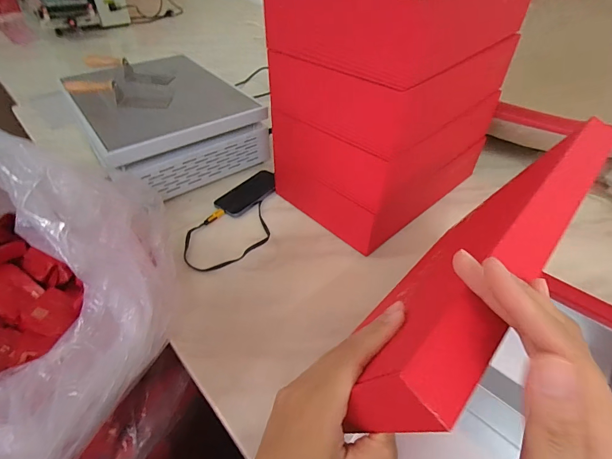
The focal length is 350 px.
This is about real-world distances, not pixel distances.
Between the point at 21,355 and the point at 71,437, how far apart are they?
0.509ft

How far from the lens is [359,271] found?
0.564 metres

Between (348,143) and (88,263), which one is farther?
(348,143)

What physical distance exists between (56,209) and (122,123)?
41.8 cm

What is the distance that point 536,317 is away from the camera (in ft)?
0.502

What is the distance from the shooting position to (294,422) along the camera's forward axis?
0.701ft

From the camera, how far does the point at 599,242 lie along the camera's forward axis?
2.020 ft

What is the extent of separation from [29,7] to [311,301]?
2204 mm

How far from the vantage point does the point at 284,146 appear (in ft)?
1.961

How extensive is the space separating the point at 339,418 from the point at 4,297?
0.538 meters

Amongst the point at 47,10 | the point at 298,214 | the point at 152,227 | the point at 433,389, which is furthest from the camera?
the point at 47,10

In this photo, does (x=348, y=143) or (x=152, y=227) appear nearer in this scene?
(x=152, y=227)

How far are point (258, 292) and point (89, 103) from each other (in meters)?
0.524

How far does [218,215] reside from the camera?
0.656 meters

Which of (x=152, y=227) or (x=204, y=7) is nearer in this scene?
(x=152, y=227)

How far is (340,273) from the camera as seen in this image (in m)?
0.562

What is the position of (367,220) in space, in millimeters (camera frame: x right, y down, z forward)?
(93, -13, 536)

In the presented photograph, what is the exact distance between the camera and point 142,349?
14.80 inches

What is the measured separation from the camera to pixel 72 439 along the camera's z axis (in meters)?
0.325

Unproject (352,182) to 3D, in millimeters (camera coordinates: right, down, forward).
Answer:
(71, -71, 528)

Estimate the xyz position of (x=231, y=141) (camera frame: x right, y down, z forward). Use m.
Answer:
(-0.148, -0.176, 0.693)

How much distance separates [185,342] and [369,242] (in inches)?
12.04

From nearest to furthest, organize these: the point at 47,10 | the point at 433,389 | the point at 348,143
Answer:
the point at 433,389 → the point at 348,143 → the point at 47,10
